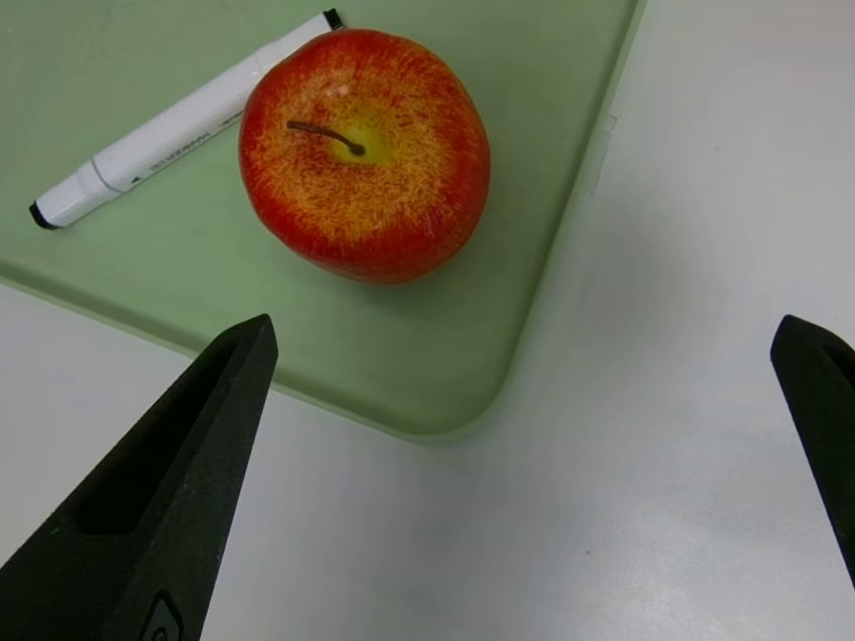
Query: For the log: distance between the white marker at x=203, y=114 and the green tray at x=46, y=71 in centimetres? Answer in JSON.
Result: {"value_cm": 9.1}
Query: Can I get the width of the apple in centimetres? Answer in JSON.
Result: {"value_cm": 7.2}
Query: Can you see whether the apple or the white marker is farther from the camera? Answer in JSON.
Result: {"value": "white marker"}
